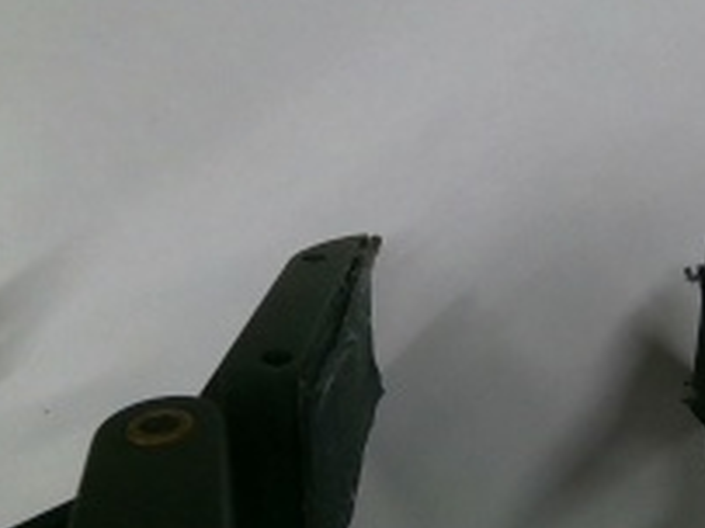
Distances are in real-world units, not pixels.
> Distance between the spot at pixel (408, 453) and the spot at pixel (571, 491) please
2.3 cm.
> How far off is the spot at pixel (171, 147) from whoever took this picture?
13.9 cm.
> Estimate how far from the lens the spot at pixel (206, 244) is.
12.8 cm.
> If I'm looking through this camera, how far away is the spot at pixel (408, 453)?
10.7 cm.
